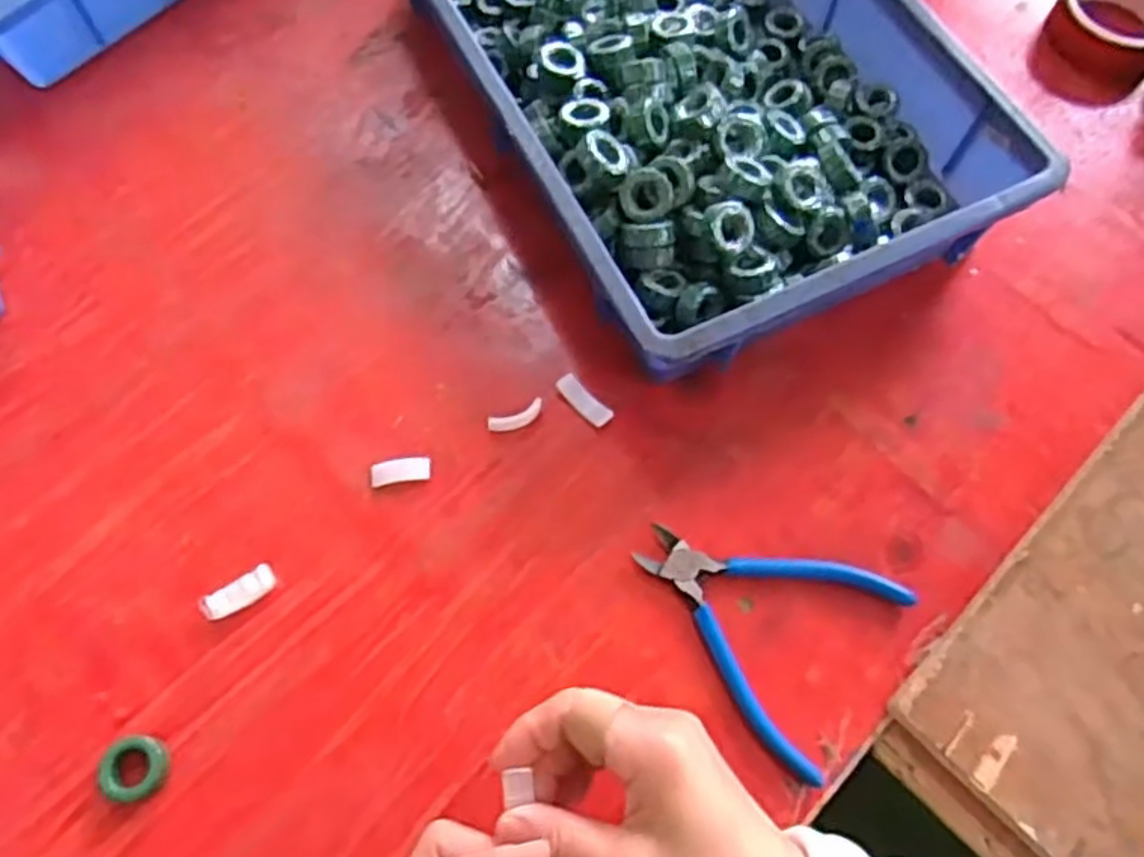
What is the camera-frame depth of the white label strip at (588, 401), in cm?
52.7
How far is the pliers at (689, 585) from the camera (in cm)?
47.6
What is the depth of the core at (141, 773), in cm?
43.4
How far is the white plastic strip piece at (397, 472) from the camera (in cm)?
50.8
